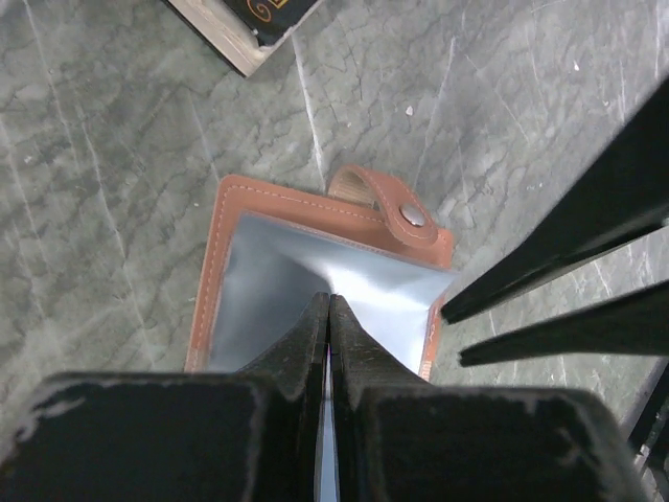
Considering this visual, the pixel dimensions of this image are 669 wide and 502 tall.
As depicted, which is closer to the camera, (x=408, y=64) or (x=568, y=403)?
(x=568, y=403)

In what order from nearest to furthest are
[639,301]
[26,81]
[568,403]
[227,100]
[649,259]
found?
[568,403], [639,301], [26,81], [227,100], [649,259]

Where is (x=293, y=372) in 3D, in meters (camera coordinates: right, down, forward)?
(-0.008, 0.024, 0.082)

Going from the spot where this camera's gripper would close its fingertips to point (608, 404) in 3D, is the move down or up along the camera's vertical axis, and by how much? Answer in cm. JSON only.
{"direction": "down", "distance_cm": 7.9}

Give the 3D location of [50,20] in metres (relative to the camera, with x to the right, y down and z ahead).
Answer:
(-0.079, -0.066, 0.114)

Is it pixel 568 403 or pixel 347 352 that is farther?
pixel 347 352

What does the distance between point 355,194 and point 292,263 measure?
3.6cm

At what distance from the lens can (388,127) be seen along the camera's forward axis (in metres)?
0.172

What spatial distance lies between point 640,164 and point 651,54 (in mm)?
288

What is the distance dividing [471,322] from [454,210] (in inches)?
2.17

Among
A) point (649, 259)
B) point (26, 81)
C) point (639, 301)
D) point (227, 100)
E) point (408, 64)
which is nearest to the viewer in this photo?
point (639, 301)

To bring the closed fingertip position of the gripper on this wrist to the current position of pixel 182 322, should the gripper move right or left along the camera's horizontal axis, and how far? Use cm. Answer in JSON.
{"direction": "left", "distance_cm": 5.0}

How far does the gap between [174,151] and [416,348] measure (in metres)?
0.119

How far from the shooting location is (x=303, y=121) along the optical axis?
153mm

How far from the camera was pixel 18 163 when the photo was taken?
0.111m

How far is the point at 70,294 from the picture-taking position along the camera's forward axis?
0.385 ft

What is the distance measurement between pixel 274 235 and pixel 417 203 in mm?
51

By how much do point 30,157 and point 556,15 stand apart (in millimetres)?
263

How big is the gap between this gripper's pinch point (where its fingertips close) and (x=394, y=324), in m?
0.030

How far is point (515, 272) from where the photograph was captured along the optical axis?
10.6 centimetres

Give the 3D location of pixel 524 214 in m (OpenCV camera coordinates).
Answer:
(0.101, -0.021, 0.217)

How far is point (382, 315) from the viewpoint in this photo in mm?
163

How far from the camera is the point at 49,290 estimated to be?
11.5cm

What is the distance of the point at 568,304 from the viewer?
0.237 m

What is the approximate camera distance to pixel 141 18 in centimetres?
12.5

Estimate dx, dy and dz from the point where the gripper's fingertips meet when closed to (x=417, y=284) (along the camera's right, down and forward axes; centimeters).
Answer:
(3.3, -0.6, 1.8)
